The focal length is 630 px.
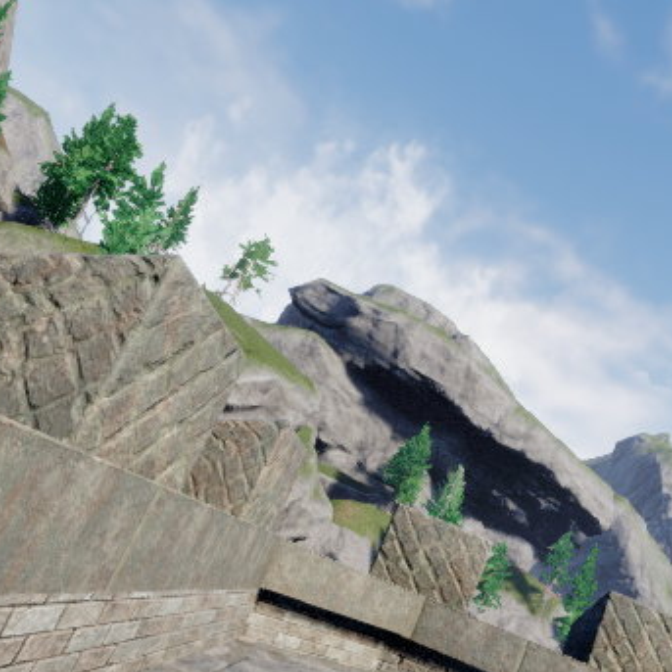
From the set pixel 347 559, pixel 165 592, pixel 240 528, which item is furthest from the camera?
pixel 347 559

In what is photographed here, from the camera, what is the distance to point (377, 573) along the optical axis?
766 cm

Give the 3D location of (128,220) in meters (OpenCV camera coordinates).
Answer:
(-2.49, -1.33, 8.78)

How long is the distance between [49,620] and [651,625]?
728cm

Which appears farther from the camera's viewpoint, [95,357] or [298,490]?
[298,490]

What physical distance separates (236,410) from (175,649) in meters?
40.2

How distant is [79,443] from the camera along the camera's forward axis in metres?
2.89

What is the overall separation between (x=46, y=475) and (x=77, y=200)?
6863cm

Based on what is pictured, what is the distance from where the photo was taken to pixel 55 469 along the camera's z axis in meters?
2.25

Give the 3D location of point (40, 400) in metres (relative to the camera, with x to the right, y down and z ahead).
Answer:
(-1.23, 0.32, 2.94)

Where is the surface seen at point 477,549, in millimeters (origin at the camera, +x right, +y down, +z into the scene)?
(1835, 2798, 7645)

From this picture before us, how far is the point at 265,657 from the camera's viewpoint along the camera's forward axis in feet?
18.2

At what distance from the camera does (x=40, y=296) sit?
10.3ft

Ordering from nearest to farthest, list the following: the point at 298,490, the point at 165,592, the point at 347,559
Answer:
the point at 165,592 < the point at 298,490 < the point at 347,559

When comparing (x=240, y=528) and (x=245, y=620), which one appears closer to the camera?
(x=240, y=528)

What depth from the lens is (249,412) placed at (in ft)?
149

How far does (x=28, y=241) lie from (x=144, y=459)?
4137 centimetres

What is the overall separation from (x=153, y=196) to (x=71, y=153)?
18436mm

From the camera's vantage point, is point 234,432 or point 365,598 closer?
point 234,432

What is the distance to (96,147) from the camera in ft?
182

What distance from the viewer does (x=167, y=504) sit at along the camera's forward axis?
321 cm

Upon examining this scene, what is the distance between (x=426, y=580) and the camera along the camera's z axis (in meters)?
7.56

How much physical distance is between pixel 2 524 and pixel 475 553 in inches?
260
